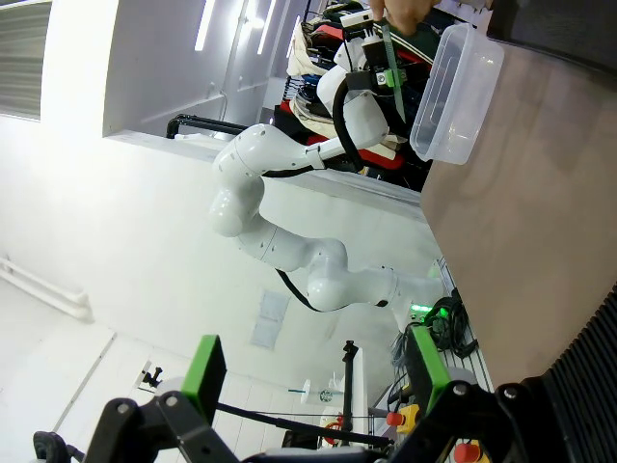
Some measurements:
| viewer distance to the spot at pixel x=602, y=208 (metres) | 0.29 |
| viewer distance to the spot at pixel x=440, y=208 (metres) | 0.82 |
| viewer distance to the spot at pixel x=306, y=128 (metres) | 2.08 |
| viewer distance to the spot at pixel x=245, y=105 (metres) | 5.10 |
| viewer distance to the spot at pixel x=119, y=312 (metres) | 2.66 |
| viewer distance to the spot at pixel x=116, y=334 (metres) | 2.78 |
